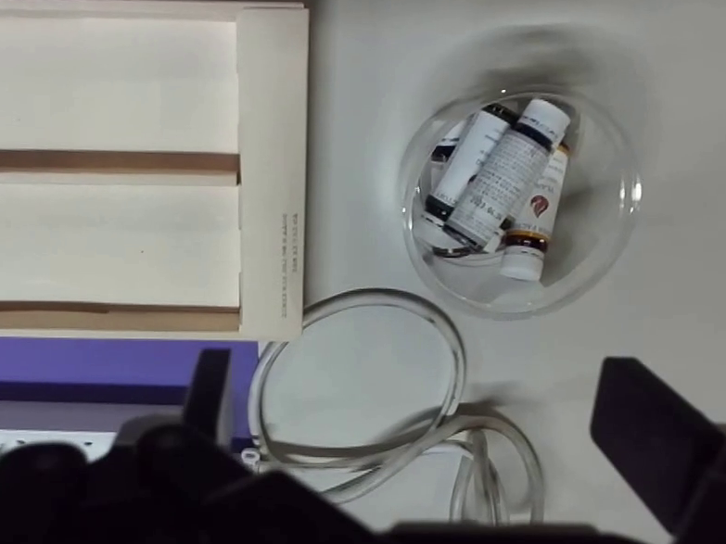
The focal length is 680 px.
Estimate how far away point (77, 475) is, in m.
0.104
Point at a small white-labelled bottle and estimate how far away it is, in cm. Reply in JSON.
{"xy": [515, 161], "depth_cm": 33.4}
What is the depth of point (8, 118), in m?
0.378
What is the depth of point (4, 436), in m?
0.419
